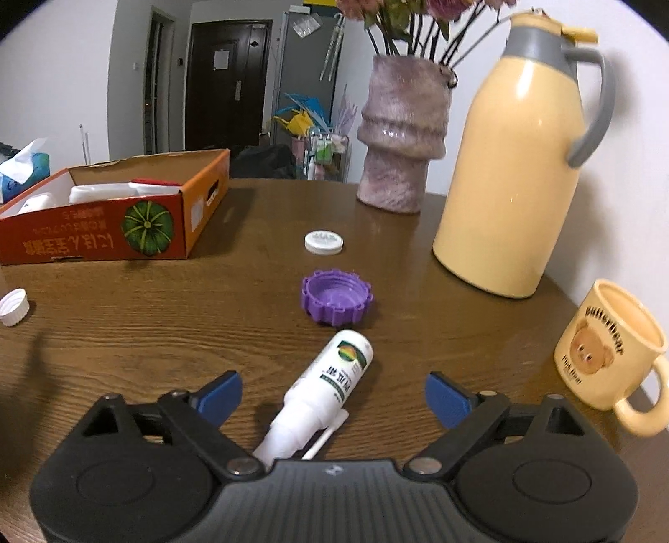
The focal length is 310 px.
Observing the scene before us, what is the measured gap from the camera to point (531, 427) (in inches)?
2.59

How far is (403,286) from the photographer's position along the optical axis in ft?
0.95

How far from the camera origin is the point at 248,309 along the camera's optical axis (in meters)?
0.24

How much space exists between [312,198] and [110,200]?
0.30 meters

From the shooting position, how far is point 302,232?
1.177 ft

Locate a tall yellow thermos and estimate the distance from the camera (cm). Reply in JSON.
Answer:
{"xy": [519, 167], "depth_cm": 23.0}

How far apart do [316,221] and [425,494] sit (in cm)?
37.0

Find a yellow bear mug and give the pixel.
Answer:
(606, 355)

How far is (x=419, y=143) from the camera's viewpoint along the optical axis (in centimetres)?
37.6

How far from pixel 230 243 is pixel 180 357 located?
165mm

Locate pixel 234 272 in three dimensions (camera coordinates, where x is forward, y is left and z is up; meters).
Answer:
(0.274, 0.093, 0.026)

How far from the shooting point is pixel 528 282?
290 millimetres

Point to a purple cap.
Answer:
(337, 296)

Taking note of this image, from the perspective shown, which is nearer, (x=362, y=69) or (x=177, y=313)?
(x=177, y=313)

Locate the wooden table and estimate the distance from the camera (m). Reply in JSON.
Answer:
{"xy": [167, 326], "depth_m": 0.208}

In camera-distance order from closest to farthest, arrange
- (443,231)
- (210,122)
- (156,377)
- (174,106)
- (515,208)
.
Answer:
(156,377) → (515,208) → (443,231) → (174,106) → (210,122)

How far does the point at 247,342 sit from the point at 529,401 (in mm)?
210

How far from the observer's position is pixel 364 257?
32.7cm

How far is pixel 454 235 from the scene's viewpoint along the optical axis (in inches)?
12.22

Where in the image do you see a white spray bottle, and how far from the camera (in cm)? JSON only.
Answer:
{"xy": [322, 393], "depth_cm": 15.1}

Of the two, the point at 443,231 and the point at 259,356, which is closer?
the point at 259,356

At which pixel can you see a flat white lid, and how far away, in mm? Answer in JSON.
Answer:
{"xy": [323, 242], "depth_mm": 322}

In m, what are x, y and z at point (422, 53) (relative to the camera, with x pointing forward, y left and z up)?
(0.299, -0.114, 0.325)
